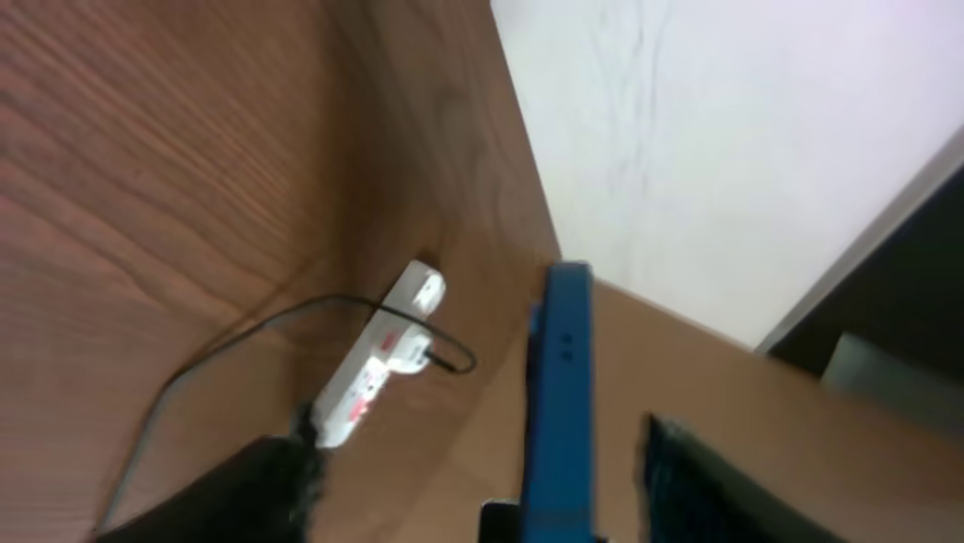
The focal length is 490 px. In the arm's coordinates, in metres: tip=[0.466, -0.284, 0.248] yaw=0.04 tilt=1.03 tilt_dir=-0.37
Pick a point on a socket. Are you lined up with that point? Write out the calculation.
Socket: at (377, 370)
Going straight down, the gripper lands: left of the picture
Gap right in the picture ~ 0.132 m
Gap up in the picture ~ -0.333 m
Picture right, in the arm's axes = (cos(yaw), sin(yaw)) = (cos(0.04), sin(0.04)) = (0.999, 0.040)
Picture up, in the arm's axes = (-sin(yaw), cos(yaw)) = (-0.040, 0.999)
Move = gap right * picture right + gap up * picture up = 0.132 * (0.999, 0.040) + (-0.333) * (-0.040, 0.999) = (0.145, -0.327) m
New position = tip + move = (0.466, -0.284) + (0.145, -0.327) = (0.611, -0.611) m
Length of the move = sqrt(0.145**2 + (-0.327)**2) = 0.358 m
Lined up (within 0.02 m)? 0.358 >= 0.02, so no
